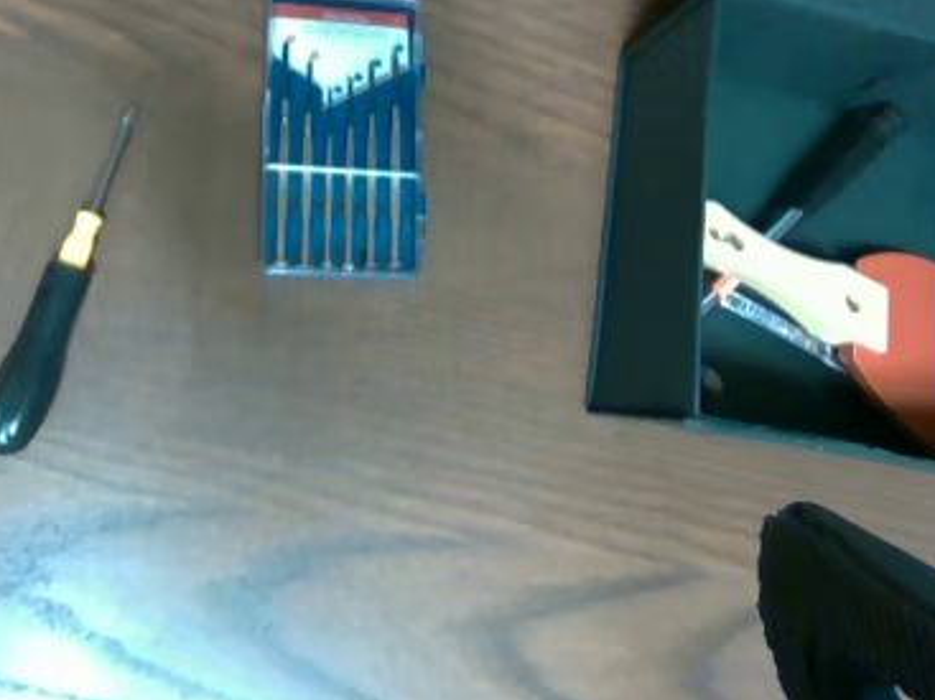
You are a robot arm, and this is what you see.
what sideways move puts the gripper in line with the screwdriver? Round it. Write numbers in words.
Left: thirteen centimetres.

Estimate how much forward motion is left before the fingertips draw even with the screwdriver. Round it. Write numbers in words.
Nineteen centimetres.

